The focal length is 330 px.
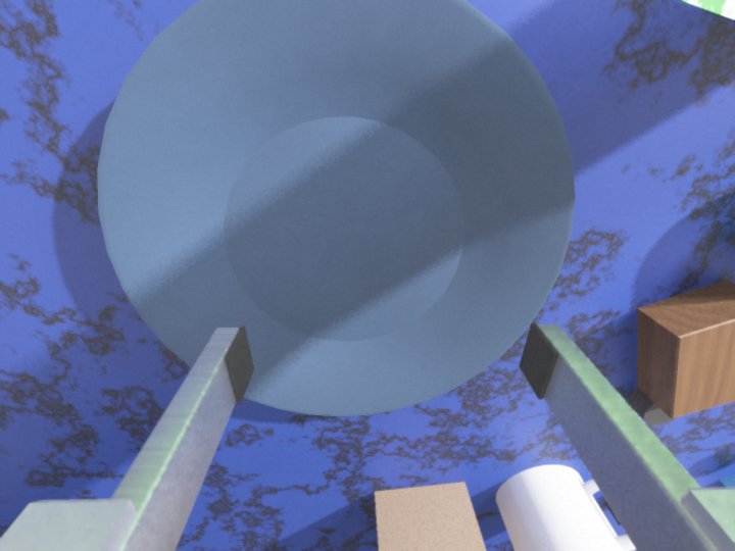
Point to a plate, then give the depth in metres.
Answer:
[338,195], 0.186 metres

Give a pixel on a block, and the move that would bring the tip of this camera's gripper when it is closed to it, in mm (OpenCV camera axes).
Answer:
(688, 350), offset (204, 23, 93)

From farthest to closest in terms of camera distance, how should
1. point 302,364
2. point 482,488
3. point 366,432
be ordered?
point 482,488
point 366,432
point 302,364

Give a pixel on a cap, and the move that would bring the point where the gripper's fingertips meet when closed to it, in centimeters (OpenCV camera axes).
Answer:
(647, 408), offset (22.3, 8.3, 14.7)

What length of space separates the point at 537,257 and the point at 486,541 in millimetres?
390

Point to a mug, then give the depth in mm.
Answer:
[555, 512], 293 mm

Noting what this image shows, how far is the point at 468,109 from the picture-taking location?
0.161 meters

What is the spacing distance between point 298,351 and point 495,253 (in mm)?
148

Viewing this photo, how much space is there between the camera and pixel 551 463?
1.074ft

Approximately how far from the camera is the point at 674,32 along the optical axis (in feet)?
0.531

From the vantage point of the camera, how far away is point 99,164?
6.01 inches

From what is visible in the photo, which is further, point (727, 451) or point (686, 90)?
point (727, 451)

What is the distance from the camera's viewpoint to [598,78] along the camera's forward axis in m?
0.169

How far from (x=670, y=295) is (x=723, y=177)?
84mm

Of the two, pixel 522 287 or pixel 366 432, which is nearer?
pixel 522 287

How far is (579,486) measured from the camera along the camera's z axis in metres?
0.316

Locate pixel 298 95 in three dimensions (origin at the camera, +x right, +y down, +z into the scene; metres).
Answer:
(-0.033, -0.087, 0.159)

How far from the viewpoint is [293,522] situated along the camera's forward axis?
1.153ft

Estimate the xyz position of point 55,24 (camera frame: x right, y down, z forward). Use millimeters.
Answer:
(-140, -113, 147)

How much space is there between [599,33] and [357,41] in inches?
4.73

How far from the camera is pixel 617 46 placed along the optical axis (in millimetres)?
163
